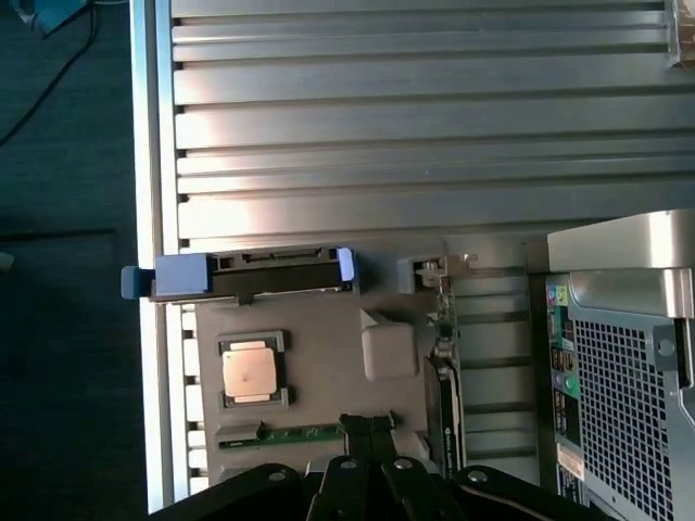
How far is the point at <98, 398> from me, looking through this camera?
From the viewpoint of this photo, the point at <98, 398> is 47.6 in away.
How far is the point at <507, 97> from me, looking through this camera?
From the viewpoint of this photo, the point at <507, 97> is 15.3 in away.
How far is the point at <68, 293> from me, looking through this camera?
From the viewpoint of this photo, the point at <68, 293> is 48.2 in away.
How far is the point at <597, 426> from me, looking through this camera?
From the viewpoint of this photo, the point at <597, 426> is 11.7 in away.
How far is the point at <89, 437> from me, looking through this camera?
From the viewpoint of this photo, the point at <89, 437> is 47.4 in away.
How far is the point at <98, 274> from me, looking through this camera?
From the viewpoint of this photo, the point at <98, 274> is 48.3 in away.
